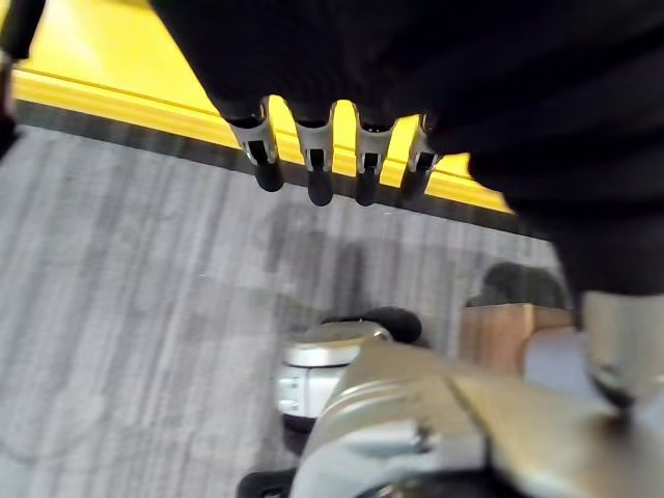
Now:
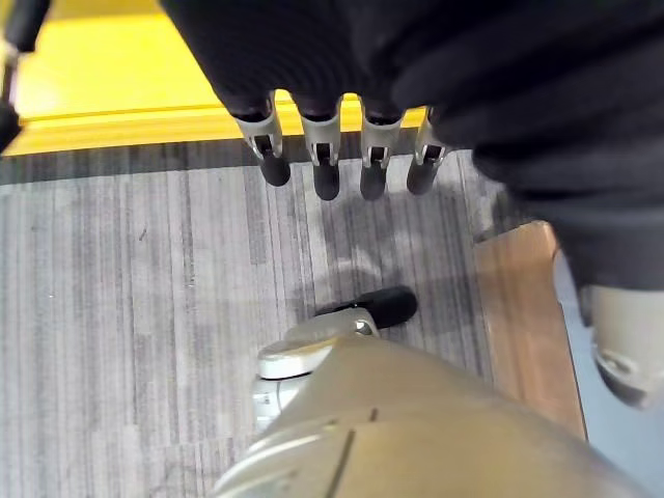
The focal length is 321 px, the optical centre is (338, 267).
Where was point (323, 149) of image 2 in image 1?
moved
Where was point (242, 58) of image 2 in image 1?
on the gripper
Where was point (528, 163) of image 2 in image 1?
on the gripper
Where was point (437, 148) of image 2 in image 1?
on the gripper
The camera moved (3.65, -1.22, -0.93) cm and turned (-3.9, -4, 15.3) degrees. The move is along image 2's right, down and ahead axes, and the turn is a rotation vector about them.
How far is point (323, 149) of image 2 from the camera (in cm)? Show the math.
Same point in image 1: it moved, so can't triangulate
Estimated depth ~ 17.1 cm
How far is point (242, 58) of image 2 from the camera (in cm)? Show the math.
Same point in image 1: it moves with the camera, so can't triangulate
Estimated depth ~ 8.0 cm
